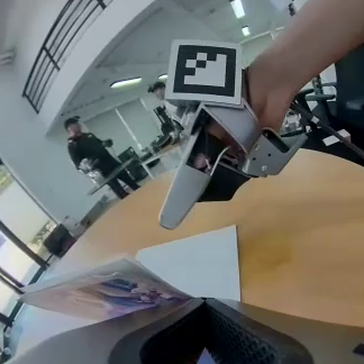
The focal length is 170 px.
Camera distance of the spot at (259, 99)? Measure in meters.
0.16 meters.
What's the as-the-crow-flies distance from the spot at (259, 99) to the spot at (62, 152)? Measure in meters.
Roughly 4.77 meters in a straight line.
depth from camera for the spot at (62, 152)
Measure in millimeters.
It's 3815 millimeters away.
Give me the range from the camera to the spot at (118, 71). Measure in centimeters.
About 362 centimeters.
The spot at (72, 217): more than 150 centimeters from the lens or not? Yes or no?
yes
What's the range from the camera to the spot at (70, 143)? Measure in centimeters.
The spot at (70, 143) sits about 221 centimeters away.
